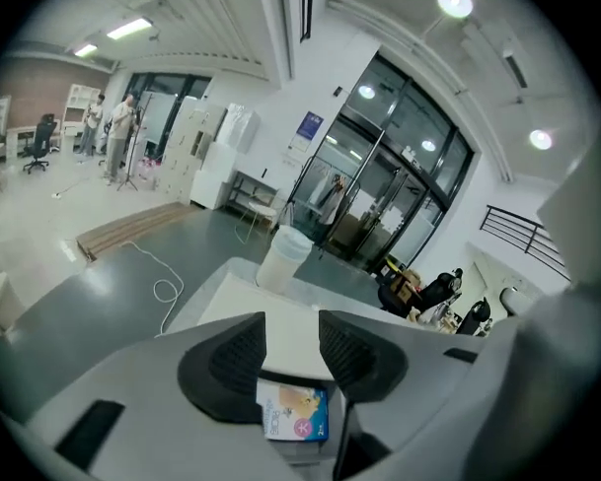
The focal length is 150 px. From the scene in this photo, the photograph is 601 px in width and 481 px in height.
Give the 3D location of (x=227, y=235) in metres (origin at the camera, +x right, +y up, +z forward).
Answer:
(-0.944, 0.070, 1.800)

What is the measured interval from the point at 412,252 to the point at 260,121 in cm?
434.6

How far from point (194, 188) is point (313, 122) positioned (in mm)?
2166

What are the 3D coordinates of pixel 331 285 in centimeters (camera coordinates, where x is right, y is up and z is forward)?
(46.5, -67.9, 218.4)

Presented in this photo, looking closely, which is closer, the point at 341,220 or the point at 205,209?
the point at 205,209

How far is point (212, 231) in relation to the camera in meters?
1.700

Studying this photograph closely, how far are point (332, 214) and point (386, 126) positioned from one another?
2.112 m

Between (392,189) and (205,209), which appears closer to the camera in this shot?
(205,209)

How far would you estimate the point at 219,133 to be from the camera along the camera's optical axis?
1757 mm

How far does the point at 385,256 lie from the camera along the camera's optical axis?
327.5 centimetres

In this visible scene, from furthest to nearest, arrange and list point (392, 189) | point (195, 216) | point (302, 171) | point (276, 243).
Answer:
point (392, 189) > point (302, 171) > point (195, 216) > point (276, 243)

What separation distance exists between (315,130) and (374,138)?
1.187 metres

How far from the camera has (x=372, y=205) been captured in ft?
9.483

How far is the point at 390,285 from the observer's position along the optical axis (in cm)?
310.4

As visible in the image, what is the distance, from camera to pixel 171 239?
3.993 ft

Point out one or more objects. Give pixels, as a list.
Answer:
- bandage box [296,413]

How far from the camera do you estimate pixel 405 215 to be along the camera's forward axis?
296.5 centimetres

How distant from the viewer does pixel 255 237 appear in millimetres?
2144
